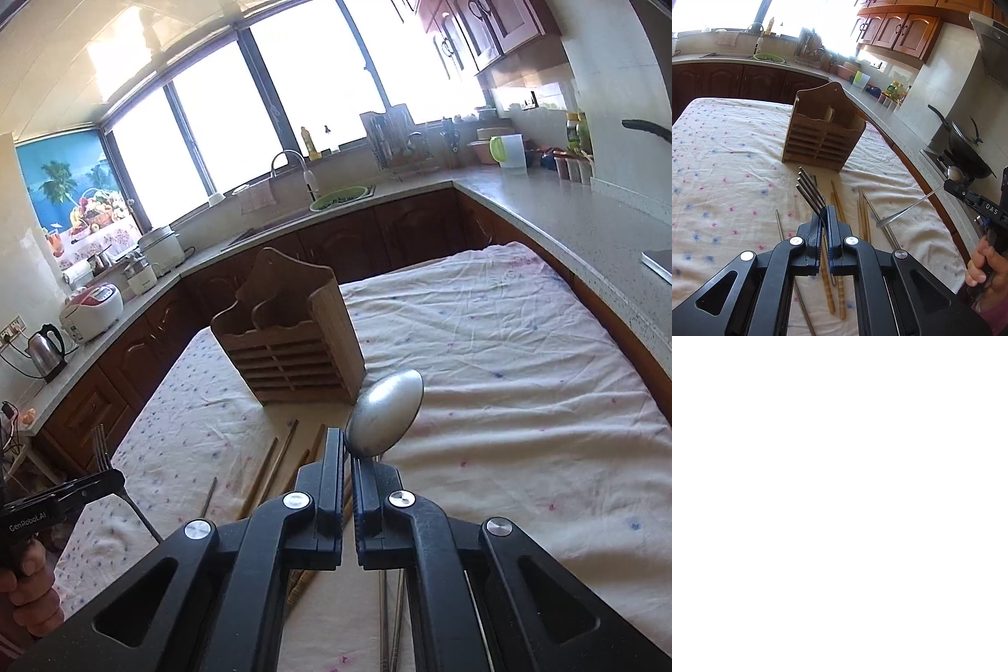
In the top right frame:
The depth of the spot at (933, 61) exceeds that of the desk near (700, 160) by 51.5cm.
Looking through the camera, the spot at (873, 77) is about 155.9cm away.
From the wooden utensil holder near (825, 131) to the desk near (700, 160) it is 26.5cm.
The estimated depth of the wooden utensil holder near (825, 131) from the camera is 30.9cm.
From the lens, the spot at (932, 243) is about 34.0cm away.
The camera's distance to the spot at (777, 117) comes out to 46.4cm.
